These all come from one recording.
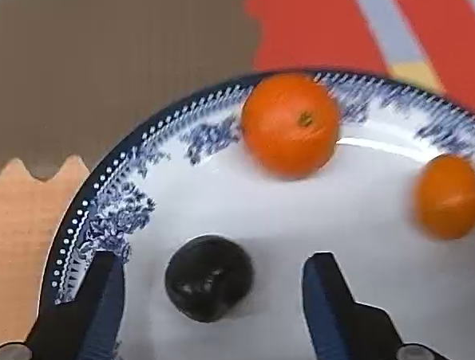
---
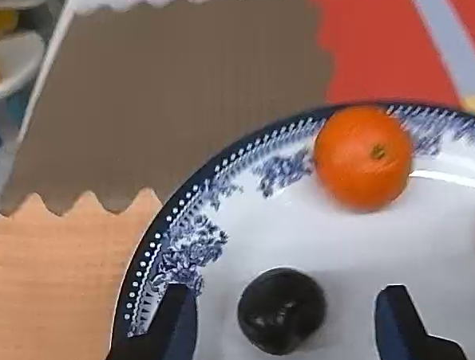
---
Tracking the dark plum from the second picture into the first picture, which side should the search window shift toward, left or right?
left

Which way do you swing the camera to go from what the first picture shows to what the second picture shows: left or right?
left

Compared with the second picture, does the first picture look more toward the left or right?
right

